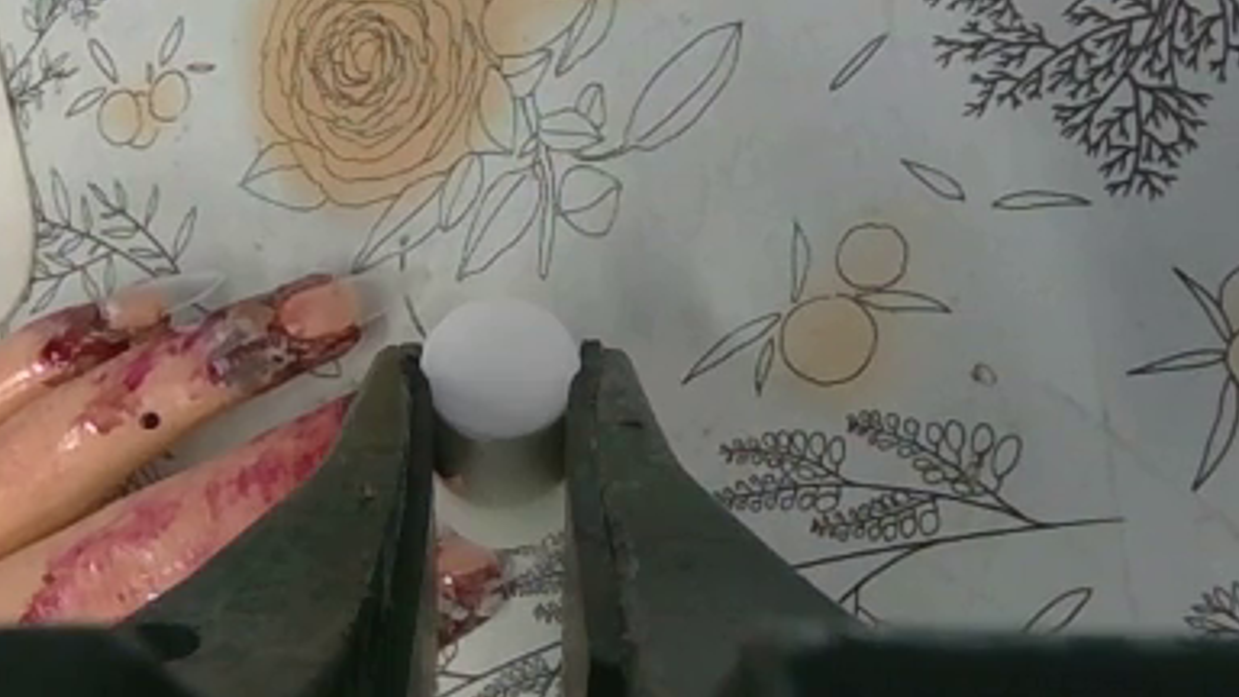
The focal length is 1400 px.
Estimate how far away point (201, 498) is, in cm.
17.6
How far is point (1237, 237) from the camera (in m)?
0.14
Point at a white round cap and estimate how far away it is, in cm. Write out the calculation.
Location: (501, 356)
Endpoints: (424, 369), (575, 369)
Size in the image = 575 - 424 = 151 px
Real size ~ 1.5 cm
Distance from the camera = focal length * real size / size in the image = 1400 * 1.5 / 151 = 13.9 cm
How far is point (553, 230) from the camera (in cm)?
18.4
